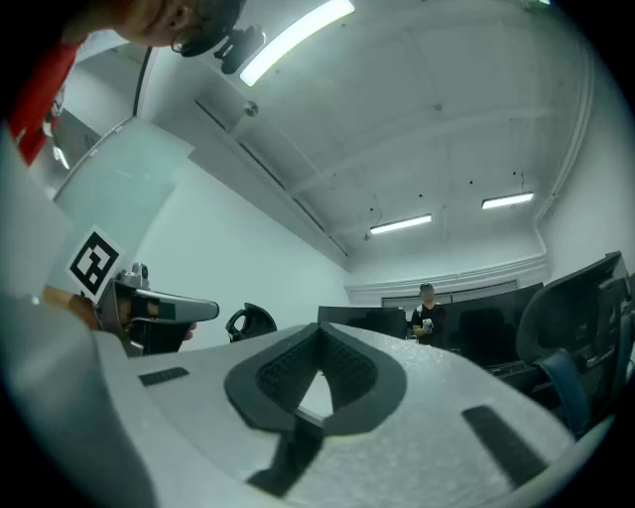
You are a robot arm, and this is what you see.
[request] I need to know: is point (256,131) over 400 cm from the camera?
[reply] No
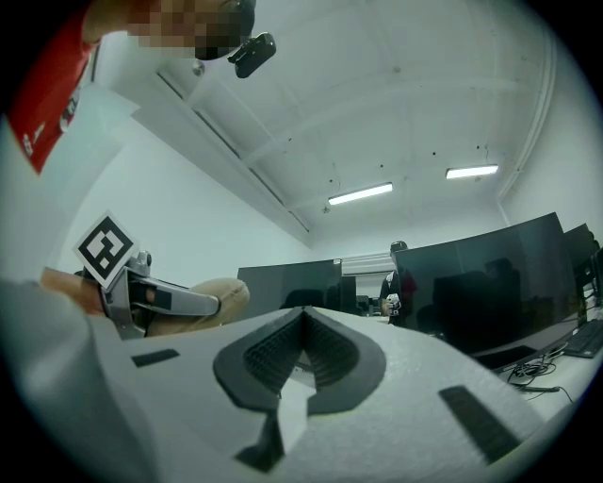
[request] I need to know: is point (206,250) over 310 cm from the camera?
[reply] No
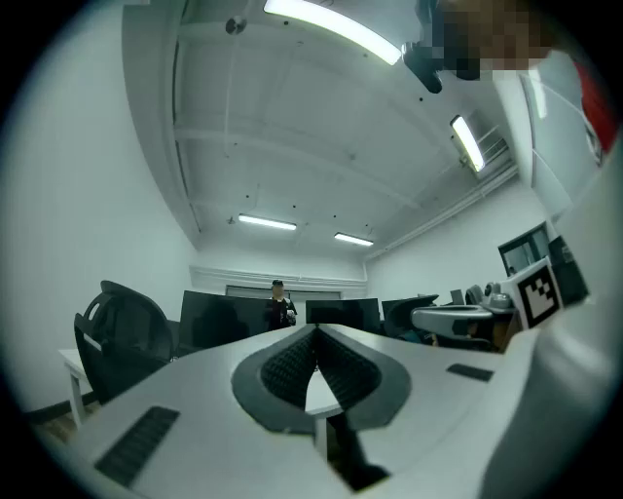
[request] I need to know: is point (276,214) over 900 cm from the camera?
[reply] No
